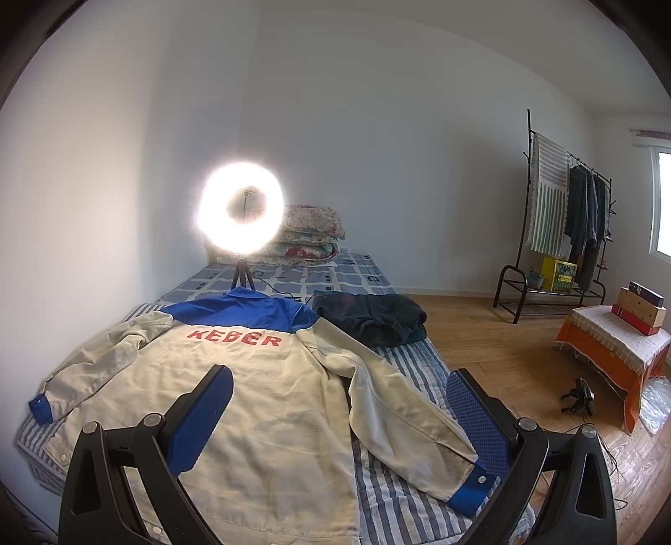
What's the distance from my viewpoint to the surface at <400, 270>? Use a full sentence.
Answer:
The surface at <400, 270> has a depth from the camera of 1986 mm.
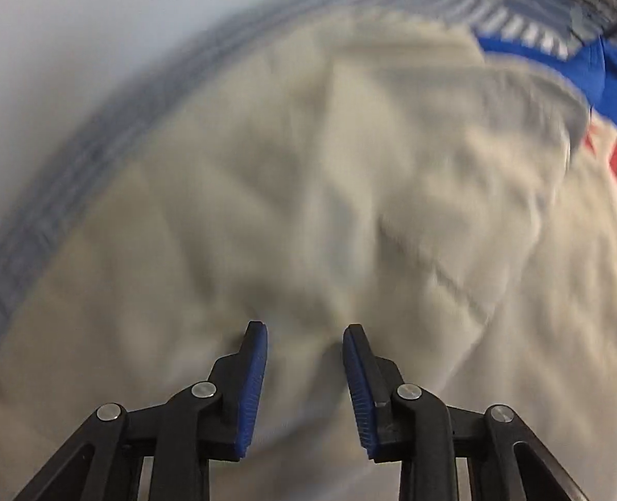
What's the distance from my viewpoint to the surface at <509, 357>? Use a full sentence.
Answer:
The surface at <509, 357> has a depth from the camera of 111 mm.
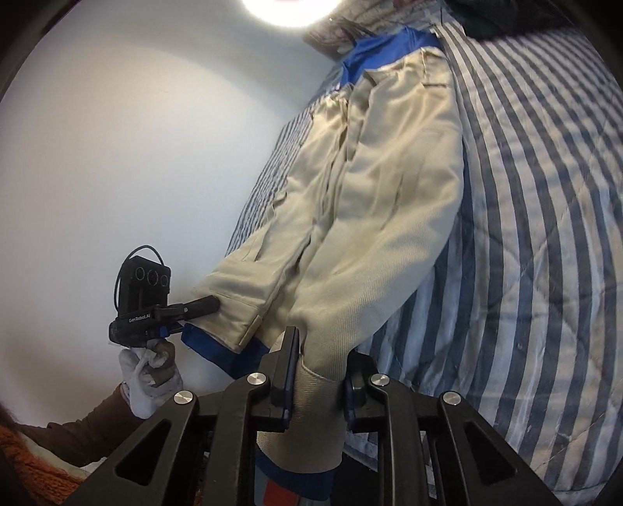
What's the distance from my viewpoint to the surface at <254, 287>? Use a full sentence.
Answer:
The surface at <254, 287> has a depth from the camera of 242 mm.
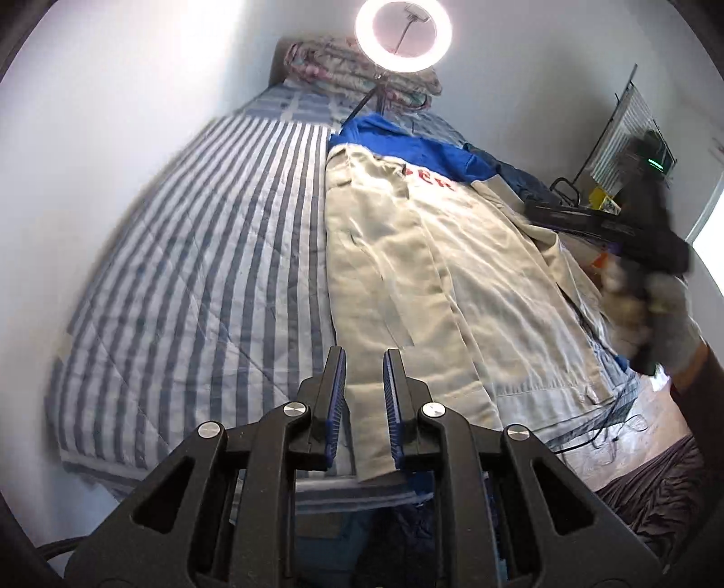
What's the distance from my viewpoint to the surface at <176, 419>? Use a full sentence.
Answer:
The surface at <176, 419> has a depth from the camera of 157 mm.
